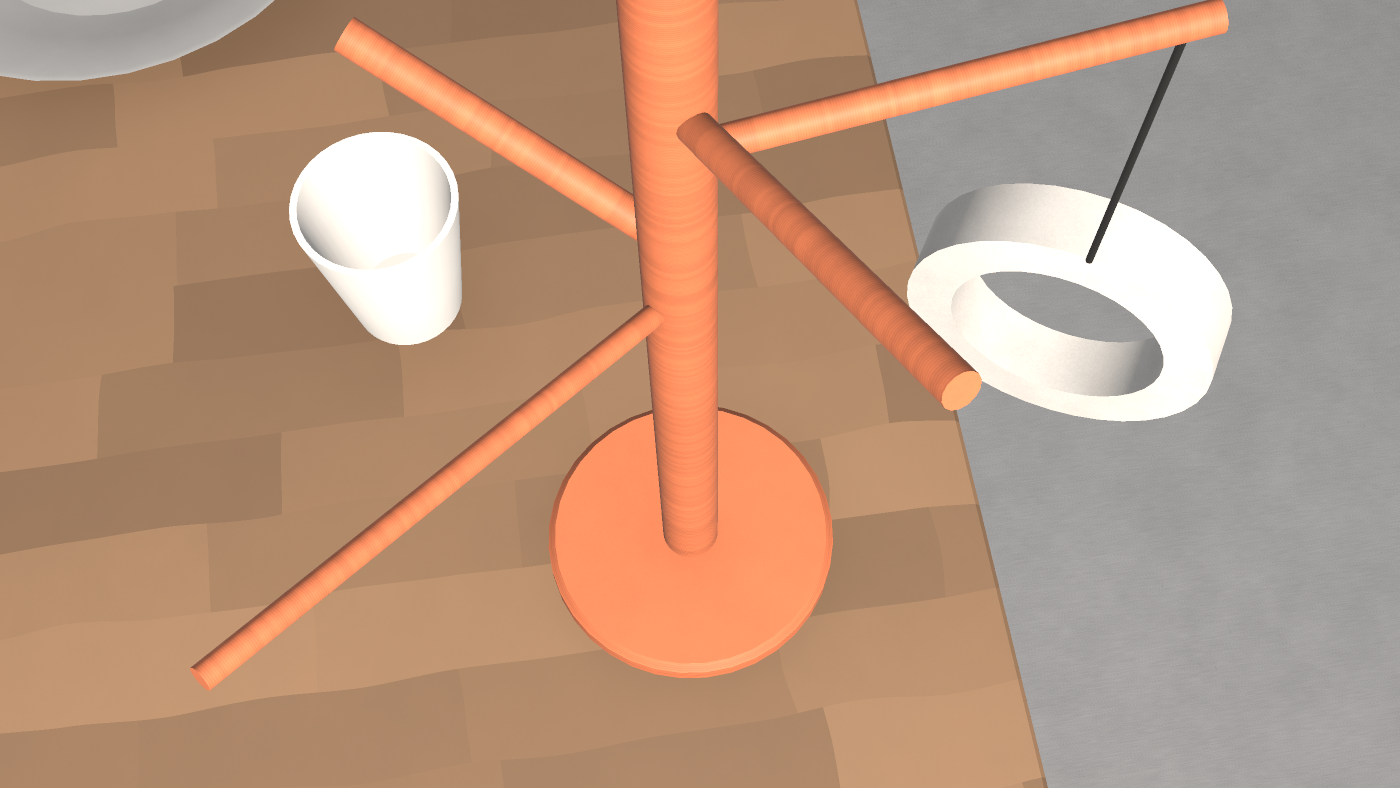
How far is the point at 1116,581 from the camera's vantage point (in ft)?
4.904

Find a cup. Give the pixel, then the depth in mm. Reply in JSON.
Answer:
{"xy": [384, 226], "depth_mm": 701}

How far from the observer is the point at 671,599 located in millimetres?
638

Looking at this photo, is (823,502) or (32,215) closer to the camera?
(823,502)

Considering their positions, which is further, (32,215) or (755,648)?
(32,215)

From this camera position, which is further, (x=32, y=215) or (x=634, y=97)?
(x=32, y=215)

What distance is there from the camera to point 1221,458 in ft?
5.074

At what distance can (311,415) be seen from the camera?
2.263 ft

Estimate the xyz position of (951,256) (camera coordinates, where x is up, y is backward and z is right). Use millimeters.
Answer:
(47, -536, 85)

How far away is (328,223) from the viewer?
67.2cm

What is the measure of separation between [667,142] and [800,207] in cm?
5.1

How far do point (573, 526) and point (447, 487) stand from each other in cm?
23.9

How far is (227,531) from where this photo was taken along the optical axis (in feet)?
2.190

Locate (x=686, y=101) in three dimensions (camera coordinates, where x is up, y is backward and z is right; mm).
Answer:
(67, -363, -3)

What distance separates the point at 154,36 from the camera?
76.0 centimetres

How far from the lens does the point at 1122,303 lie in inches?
20.41

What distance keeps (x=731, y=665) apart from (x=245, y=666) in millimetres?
197

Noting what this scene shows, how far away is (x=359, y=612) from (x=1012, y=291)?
3.597 ft
